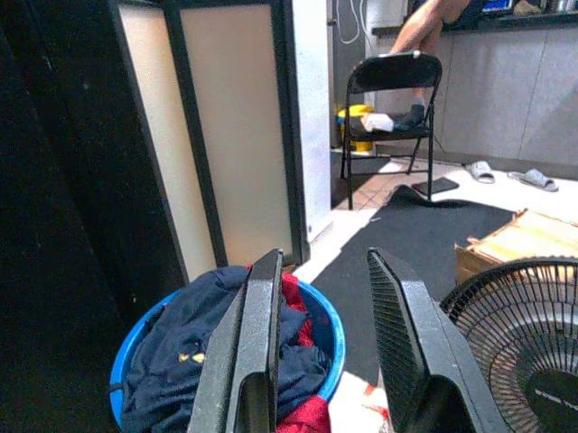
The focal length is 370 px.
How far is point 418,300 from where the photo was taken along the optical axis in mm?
82

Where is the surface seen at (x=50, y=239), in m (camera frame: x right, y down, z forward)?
(-0.290, 0.034, 0.447)

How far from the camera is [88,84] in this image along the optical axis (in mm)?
463

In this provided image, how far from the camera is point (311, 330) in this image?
55.8cm

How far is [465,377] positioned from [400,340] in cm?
1.5

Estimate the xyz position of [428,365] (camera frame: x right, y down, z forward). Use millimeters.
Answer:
(27, 29, 69)

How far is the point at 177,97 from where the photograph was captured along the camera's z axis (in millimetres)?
1039

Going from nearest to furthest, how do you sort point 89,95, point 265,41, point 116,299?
point 89,95, point 116,299, point 265,41

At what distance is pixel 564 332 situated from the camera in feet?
1.377

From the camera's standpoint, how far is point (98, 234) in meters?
0.509

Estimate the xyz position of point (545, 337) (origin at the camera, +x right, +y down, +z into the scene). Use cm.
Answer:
(30.5, 15.0, 43.4)

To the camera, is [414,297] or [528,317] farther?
[528,317]

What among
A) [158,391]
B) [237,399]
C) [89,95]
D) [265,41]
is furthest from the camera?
[265,41]

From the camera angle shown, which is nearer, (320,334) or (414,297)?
(414,297)

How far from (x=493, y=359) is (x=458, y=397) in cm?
50.2

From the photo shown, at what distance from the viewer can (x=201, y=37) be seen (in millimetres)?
1035

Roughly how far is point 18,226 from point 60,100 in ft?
0.507

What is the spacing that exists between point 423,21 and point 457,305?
64.67 inches

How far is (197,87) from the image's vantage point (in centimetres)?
108.0

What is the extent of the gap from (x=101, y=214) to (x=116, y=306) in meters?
0.143

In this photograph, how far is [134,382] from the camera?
459 millimetres

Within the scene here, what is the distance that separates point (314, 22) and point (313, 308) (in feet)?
3.369
